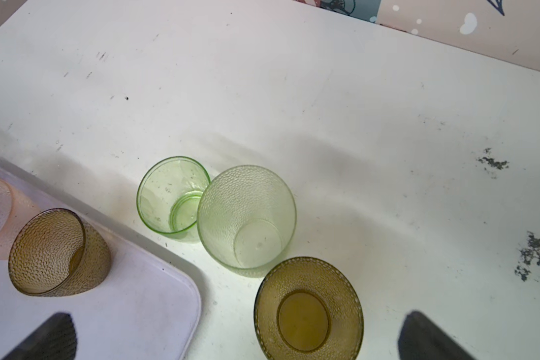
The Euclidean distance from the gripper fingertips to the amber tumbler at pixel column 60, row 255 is three hundred thirty-seven millimetres.
